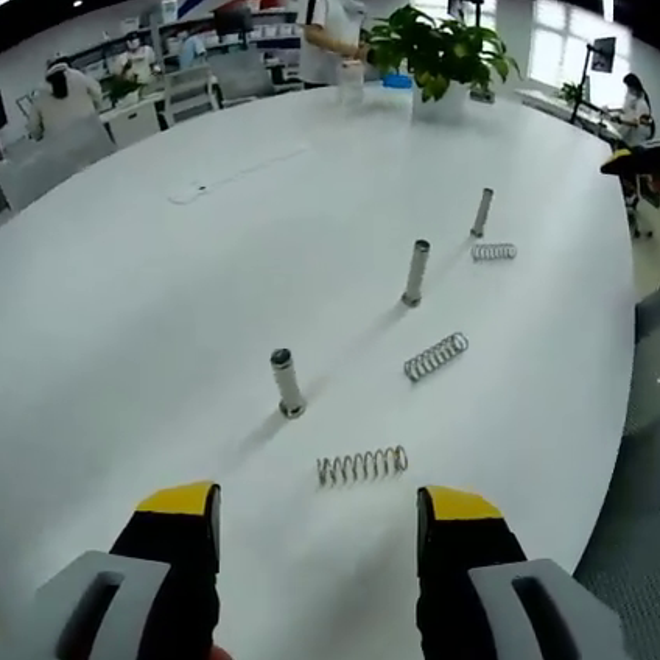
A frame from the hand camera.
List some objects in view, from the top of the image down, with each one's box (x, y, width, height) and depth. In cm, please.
- gray mesh chair: [209, 50, 67, 57]; 166.8 cm
- gray mesh chair: [163, 65, 55, 61]; 205.9 cm
- white cable: [167, 146, 141, 59]; 43.6 cm
- metal pin: [402, 240, 28, 67]; 26.0 cm
- metal spring: [472, 243, 45, 19]; 30.5 cm
- metal spring: [403, 333, 66, 50]; 22.9 cm
- metal pin: [271, 349, 36, 70]; 19.9 cm
- metal spring: [318, 445, 91, 42]; 18.8 cm

